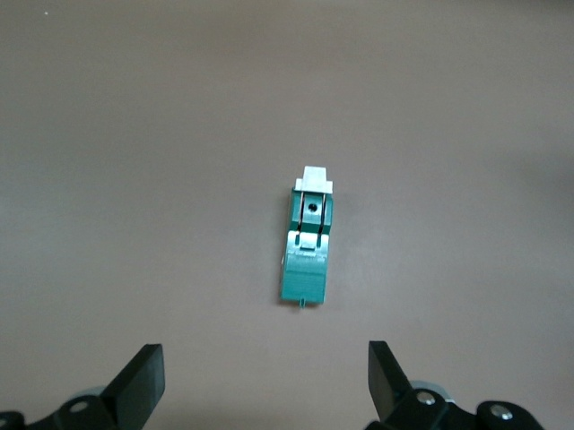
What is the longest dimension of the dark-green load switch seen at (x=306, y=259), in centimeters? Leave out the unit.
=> 14.0
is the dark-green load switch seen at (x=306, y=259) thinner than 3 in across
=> yes
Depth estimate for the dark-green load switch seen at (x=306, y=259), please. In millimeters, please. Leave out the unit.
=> 342
